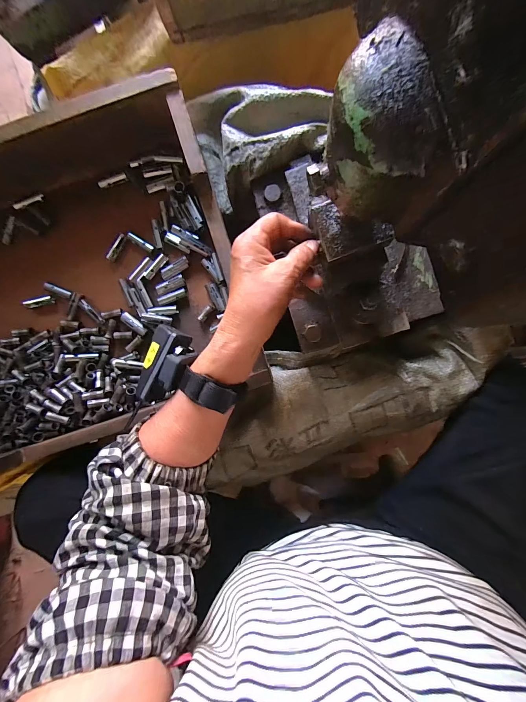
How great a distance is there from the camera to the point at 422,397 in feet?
1.18

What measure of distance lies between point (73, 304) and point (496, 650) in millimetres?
512

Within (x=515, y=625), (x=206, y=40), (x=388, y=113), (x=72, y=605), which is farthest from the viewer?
(x=206, y=40)

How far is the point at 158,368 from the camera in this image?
0.27 metres

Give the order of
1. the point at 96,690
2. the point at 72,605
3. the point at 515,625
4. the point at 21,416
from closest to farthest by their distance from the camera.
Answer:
the point at 96,690 < the point at 72,605 < the point at 515,625 < the point at 21,416

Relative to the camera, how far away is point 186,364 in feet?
0.89

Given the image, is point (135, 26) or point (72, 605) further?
point (135, 26)

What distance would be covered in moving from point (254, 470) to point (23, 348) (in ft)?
1.11

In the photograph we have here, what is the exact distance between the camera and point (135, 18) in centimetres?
41.1

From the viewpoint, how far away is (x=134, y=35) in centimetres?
41.1

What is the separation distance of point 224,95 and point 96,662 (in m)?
0.51

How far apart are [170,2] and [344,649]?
65.0 cm

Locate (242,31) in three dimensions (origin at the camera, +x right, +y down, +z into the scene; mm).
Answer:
(-27, -423, 398)

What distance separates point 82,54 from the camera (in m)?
0.41

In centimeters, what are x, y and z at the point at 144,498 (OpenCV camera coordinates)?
(-9.9, 12.2, 25.0)

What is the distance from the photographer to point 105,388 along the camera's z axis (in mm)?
374

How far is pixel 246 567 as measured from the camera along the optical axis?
0.29 m

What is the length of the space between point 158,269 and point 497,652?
460 millimetres

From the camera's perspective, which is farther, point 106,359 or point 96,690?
point 106,359

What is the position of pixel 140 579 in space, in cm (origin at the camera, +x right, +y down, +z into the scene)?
(-9.1, 17.0, 22.4)

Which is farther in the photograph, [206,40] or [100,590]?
[206,40]

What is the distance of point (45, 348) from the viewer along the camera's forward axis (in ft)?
1.27

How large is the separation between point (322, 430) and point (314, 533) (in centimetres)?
11.6
